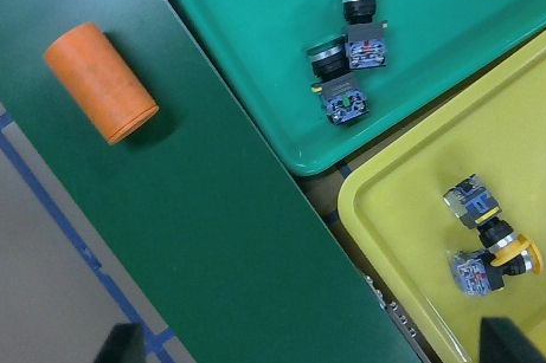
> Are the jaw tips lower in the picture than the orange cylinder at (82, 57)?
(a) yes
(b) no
a
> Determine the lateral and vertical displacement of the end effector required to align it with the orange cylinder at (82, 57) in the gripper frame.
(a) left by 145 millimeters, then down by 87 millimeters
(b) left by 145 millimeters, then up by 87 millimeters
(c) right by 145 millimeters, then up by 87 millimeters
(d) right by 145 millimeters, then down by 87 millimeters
b
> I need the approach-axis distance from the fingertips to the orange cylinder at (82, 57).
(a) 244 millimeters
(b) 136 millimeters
a
